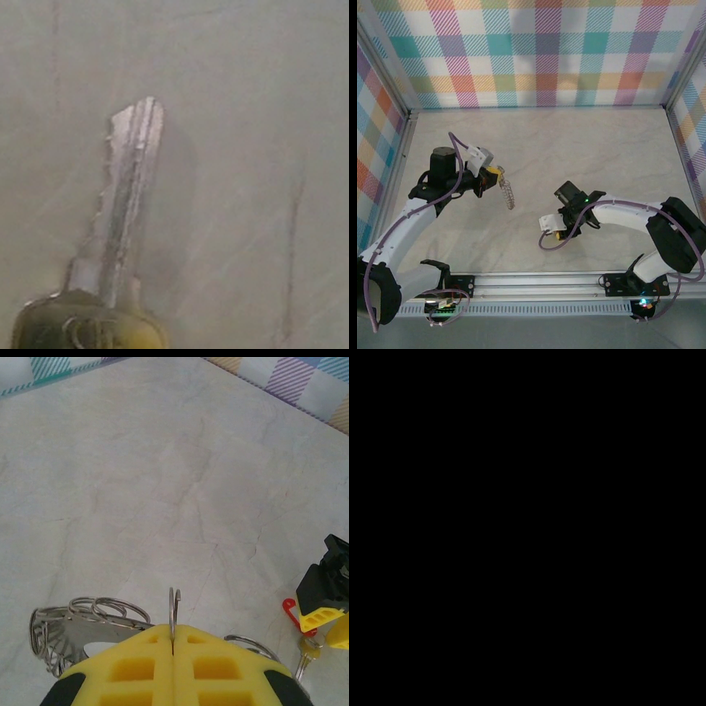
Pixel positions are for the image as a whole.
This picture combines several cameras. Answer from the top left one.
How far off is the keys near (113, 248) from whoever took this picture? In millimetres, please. 101 mm
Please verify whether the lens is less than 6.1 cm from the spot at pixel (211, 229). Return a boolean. False
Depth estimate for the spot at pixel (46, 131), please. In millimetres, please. 99 mm
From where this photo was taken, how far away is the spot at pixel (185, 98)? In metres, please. 0.104 m
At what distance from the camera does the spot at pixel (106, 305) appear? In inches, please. 4.0 in
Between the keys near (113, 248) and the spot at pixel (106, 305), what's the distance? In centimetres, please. 0.9 cm
